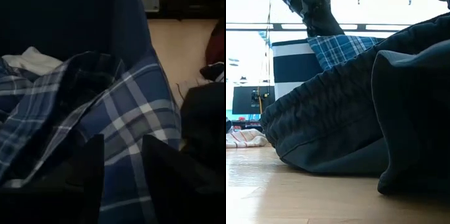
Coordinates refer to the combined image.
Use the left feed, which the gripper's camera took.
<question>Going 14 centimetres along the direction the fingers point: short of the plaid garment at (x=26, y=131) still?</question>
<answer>no</answer>
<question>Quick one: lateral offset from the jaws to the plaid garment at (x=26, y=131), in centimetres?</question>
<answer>My estimate is 7.6 centimetres to the left.</answer>
